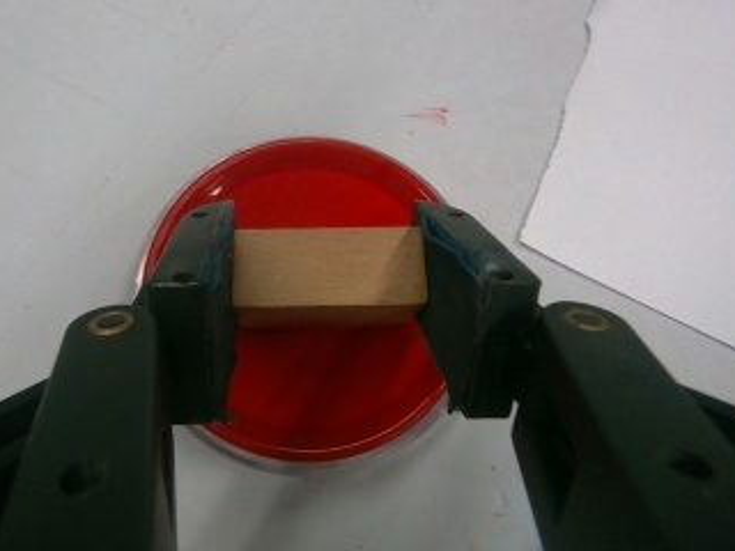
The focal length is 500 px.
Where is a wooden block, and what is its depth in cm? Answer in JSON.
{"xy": [336, 276], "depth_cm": 8.4}
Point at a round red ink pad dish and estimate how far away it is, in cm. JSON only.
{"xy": [336, 389], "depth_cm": 10.8}
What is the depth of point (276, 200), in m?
0.121
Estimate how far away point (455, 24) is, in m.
0.151
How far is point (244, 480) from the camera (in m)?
0.115
